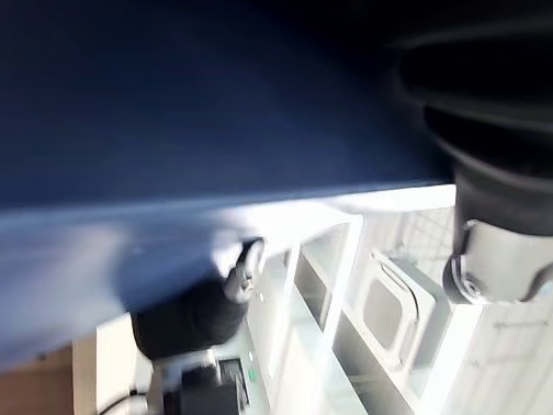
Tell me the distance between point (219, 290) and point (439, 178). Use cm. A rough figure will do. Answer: 21cm.
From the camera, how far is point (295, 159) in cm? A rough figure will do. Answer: 6cm.
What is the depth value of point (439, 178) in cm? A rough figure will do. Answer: 9cm.
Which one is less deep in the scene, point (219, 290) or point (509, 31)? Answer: Point (509, 31).
